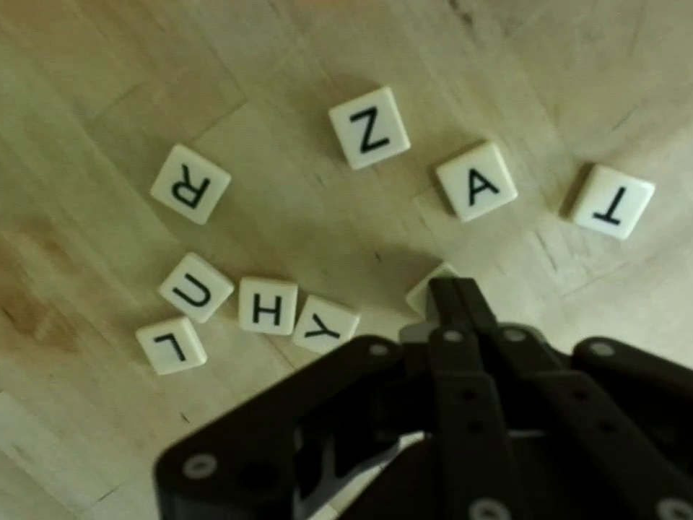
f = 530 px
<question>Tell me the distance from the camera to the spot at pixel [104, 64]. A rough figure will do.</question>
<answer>15 cm</answer>
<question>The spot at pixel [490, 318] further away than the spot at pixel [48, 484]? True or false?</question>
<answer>false</answer>
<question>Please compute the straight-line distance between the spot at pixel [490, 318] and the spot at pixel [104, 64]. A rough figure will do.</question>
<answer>13 cm</answer>
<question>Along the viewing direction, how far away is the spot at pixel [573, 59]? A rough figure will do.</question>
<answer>15 cm</answer>
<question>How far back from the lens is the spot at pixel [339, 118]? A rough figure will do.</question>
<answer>15 cm</answer>
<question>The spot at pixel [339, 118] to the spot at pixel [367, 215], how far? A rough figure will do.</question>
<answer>3 cm</answer>
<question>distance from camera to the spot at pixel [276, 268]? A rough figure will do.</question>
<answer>17 cm</answer>
